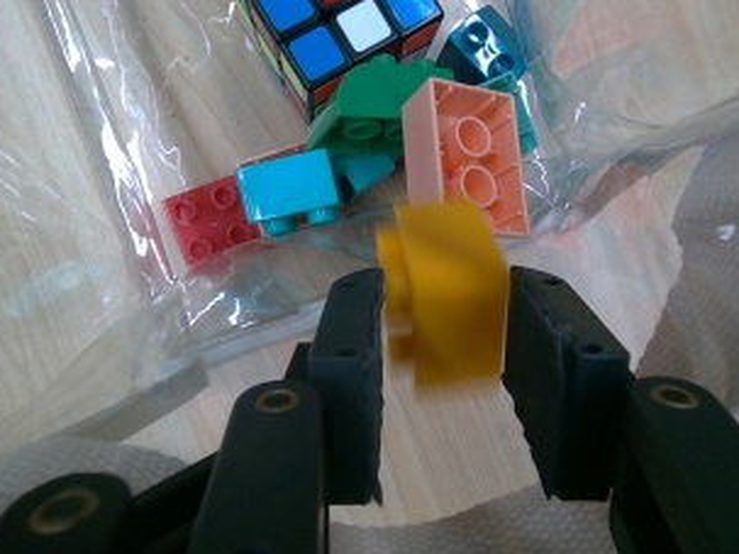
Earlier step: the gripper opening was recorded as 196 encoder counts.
Tell me: the red brick seen at <203, 218> or the peach brick seen at <471, 152>, which is nearer the camera? Answer: The peach brick is closer to the camera.
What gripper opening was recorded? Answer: The recorded gripper opening was 196 encoder counts.
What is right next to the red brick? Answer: The light blue brick
Compute the depth of the yellow brick seen at <447, 284> in camera coordinates. Answer in cm. Answer: Roughly 10.5 centimetres.
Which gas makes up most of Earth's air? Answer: Nitrogen
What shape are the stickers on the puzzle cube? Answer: The stickers are square.
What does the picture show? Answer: A black gripper holds a blurry yellow toy brick in front of clear plastic, with more colourful bricks and a puzzle cube beyond it.
Which has the lower depth value, the surface at <25, 335> or the cube seen at <342, 20>? Answer: Pretty sure it's the cube seen at <342, 20>.
